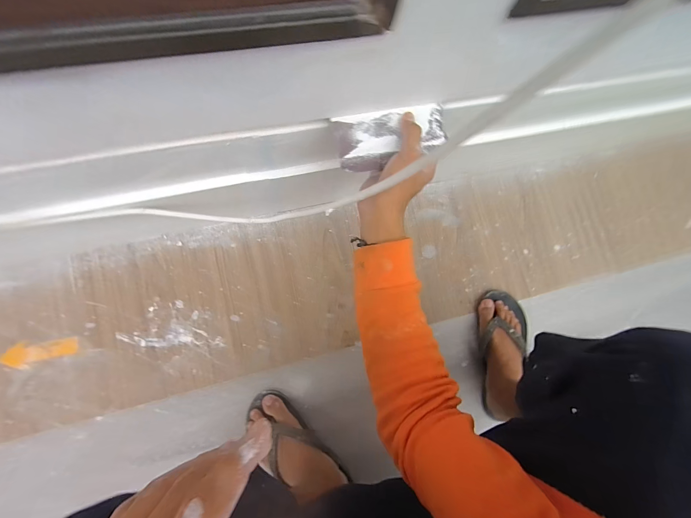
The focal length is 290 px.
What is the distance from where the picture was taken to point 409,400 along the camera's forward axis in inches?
12.80

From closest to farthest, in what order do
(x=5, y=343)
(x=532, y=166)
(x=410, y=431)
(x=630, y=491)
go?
1. (x=630, y=491)
2. (x=410, y=431)
3. (x=5, y=343)
4. (x=532, y=166)

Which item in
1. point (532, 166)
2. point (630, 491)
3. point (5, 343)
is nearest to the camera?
point (630, 491)

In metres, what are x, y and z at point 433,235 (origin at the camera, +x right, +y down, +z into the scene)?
(0.199, -0.054, 0.660)

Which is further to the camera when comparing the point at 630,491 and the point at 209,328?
the point at 209,328

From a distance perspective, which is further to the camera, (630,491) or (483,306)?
(483,306)

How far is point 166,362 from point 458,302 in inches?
24.11

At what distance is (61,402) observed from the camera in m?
0.53

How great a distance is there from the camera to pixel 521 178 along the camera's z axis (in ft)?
2.33

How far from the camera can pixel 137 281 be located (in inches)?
22.44

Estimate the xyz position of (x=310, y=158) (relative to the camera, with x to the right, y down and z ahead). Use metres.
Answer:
(-0.052, -0.148, 0.429)

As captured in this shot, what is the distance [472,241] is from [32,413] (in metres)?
0.94

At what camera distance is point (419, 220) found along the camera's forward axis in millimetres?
657

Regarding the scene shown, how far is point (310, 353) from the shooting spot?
594 mm

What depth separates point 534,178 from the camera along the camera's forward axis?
2.356 ft

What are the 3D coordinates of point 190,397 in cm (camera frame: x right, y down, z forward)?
(-30.0, 26.6, 56.1)

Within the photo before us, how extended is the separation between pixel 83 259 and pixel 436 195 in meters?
0.74

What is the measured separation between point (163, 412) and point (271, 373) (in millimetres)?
210

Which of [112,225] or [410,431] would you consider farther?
[112,225]

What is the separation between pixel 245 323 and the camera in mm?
585

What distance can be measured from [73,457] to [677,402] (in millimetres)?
838

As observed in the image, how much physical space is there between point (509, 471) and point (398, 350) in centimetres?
13.6

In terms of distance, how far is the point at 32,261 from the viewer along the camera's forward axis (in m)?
0.54
